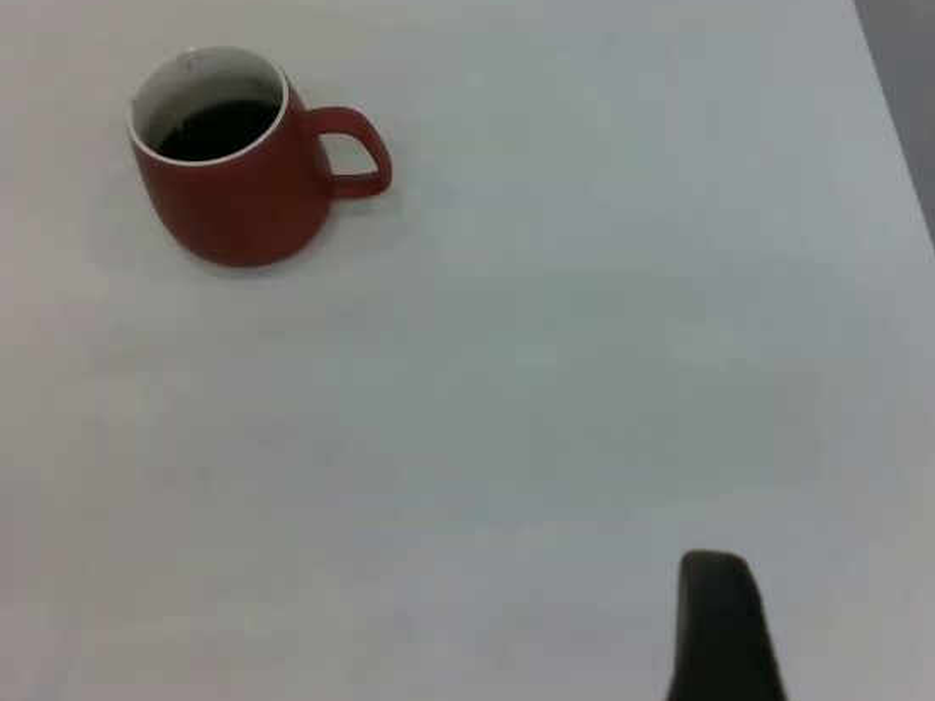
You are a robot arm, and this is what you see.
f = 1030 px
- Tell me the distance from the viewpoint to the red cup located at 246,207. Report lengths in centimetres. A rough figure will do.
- around 52 cm
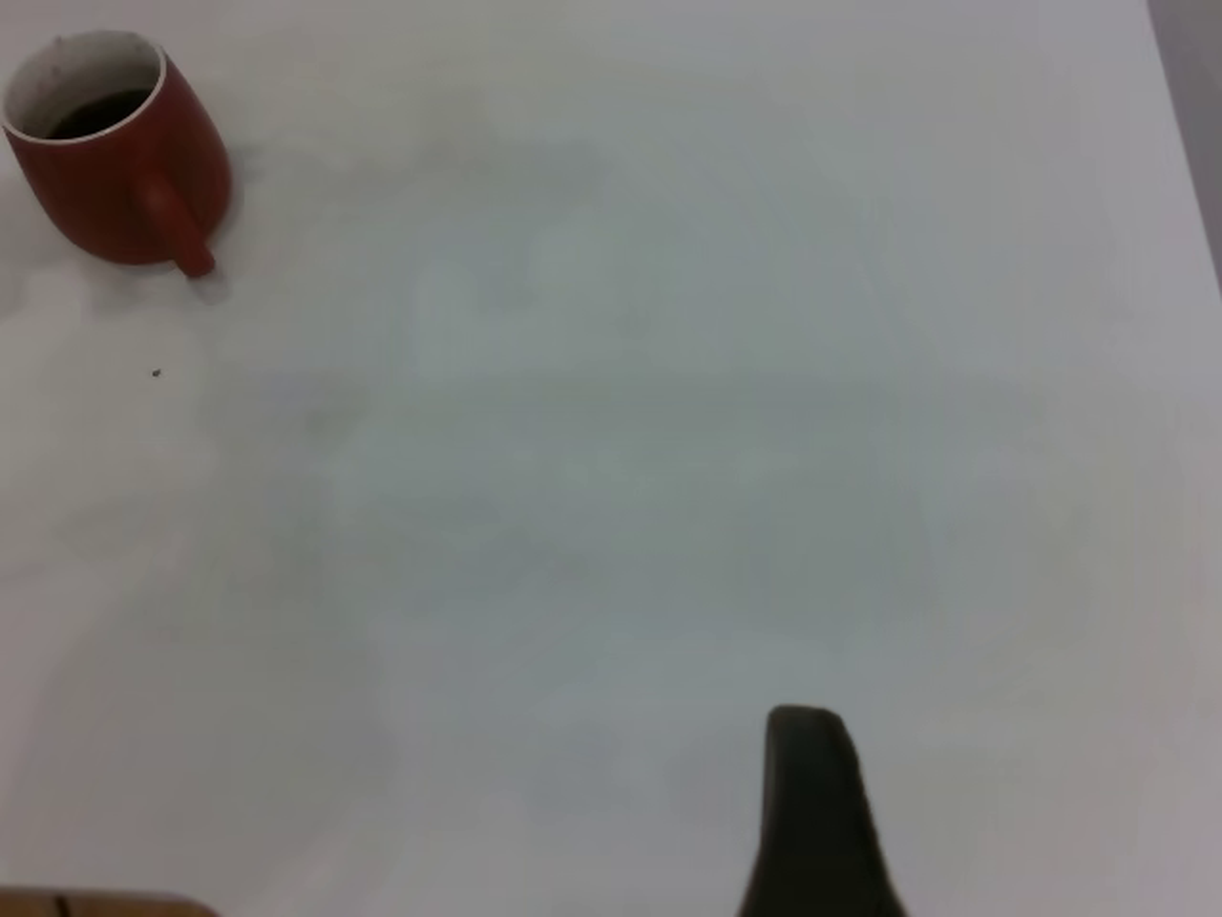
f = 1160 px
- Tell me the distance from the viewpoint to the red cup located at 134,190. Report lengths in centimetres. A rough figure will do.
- around 55 cm
